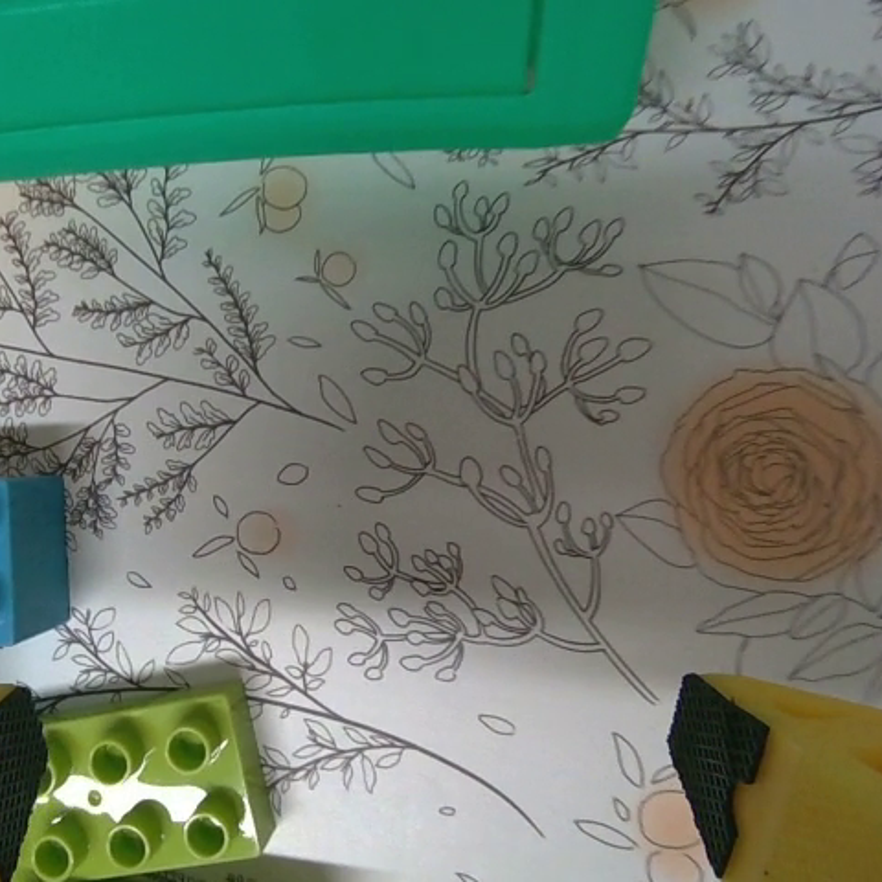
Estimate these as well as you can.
Would moving the gripper 60 millimeters in its pointing direction leave it still before the studded lime brick seen at x=142, y=791? Answer yes or no. -> no
What would it take, sideways and vertically, for the arm to point at the studded lime brick seen at x=142, y=791 (mm)? -> 41 left; 48 down
